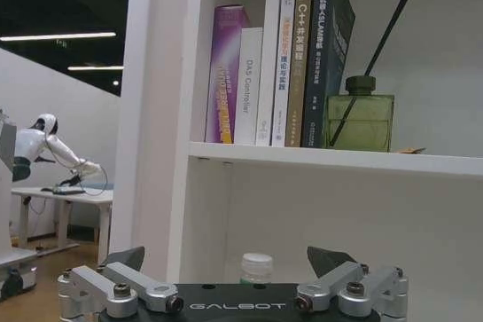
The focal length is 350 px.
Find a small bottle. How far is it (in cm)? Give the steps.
Location: (255, 265)
Edge pixels: (242, 268), (272, 268)
Span in the image = 272 - 242 = 30 px
Actual span ≈ 3.8 cm
Distance from the camera = focal length · actual span / span in the image = 350 · 3.8 / 30 = 44.3 cm
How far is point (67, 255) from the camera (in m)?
3.645
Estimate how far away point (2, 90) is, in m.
3.729
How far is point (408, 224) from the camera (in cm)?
57.3
